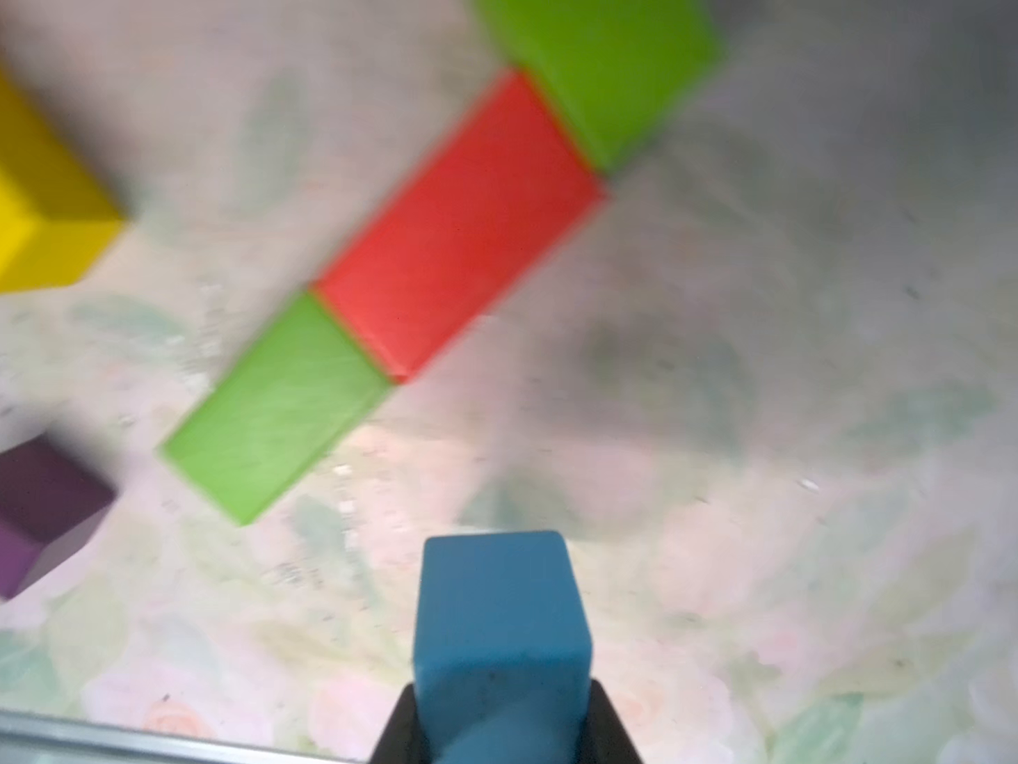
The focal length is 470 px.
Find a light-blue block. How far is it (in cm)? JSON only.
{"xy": [501, 624], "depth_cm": 7.9}
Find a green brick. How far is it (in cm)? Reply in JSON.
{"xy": [302, 387], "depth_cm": 11.5}
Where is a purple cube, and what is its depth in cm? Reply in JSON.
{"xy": [14, 514], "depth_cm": 13.1}
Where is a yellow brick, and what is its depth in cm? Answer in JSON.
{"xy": [23, 216], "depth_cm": 10.3}
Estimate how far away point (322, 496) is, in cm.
15.7
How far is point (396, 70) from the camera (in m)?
0.11
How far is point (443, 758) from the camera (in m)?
0.08
